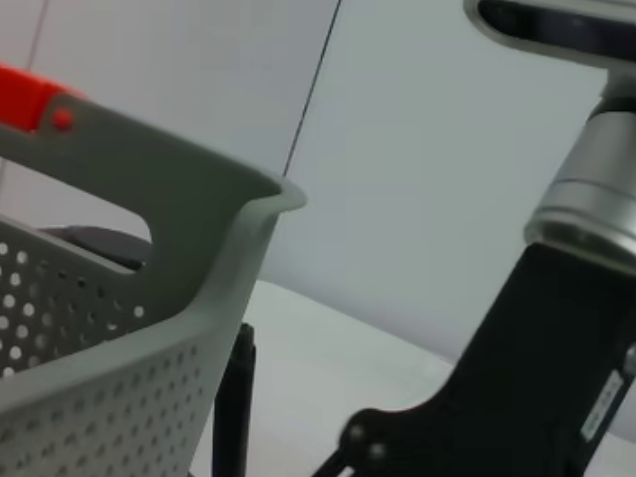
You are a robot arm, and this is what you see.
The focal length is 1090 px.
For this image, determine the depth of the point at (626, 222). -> 319 millimeters
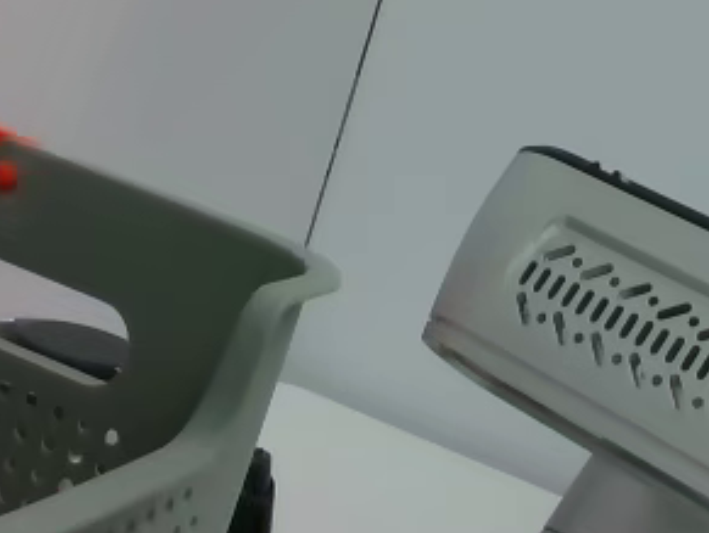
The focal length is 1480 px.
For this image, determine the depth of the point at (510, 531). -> 825 millimeters
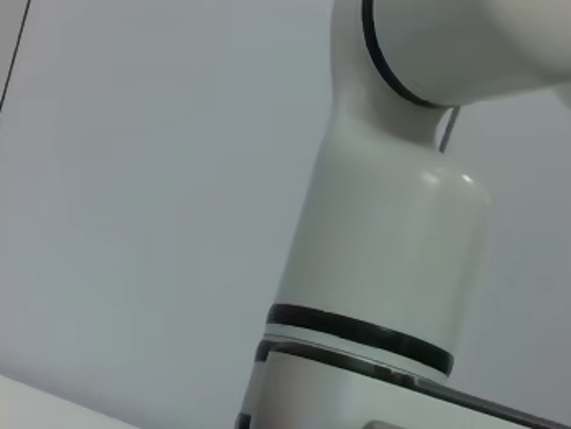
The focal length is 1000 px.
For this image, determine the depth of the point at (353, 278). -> 356 millimeters
